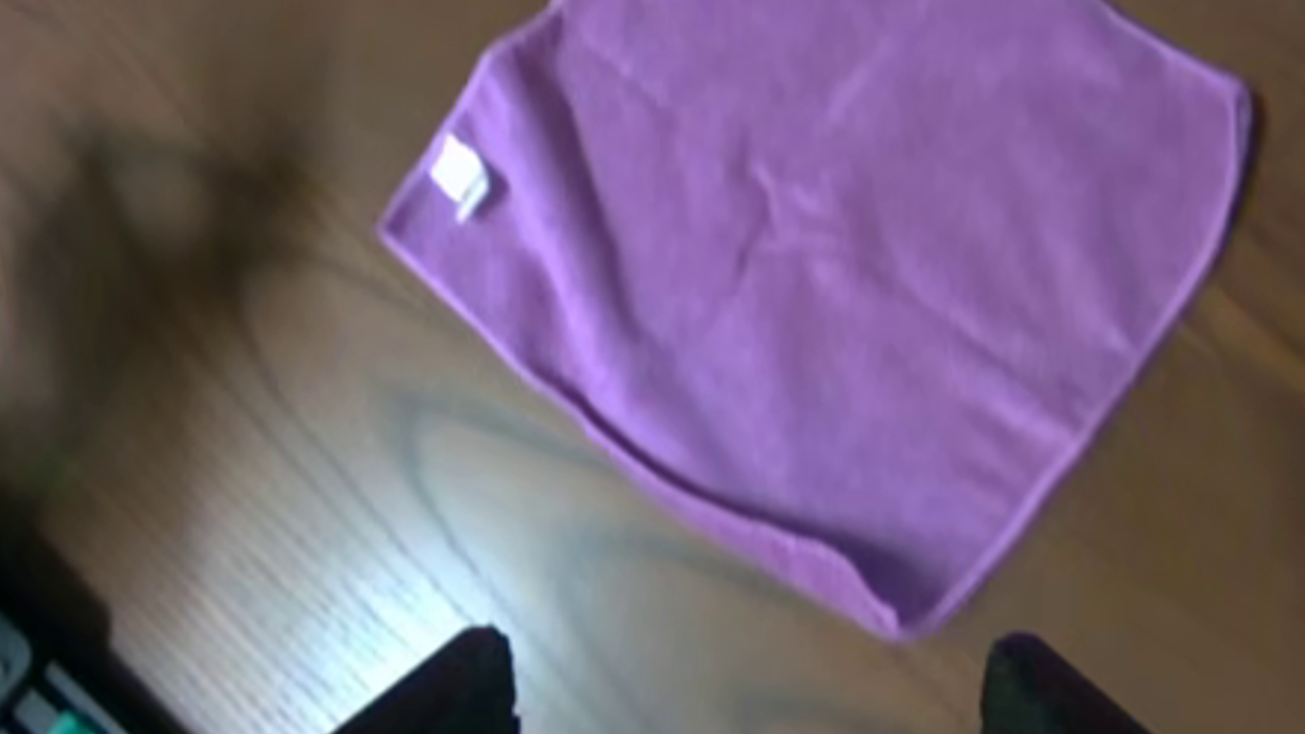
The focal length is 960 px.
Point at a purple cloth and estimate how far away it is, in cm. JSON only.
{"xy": [827, 256], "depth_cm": 40.6}
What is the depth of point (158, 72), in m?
0.460
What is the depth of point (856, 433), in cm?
39.3
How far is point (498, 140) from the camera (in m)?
0.423
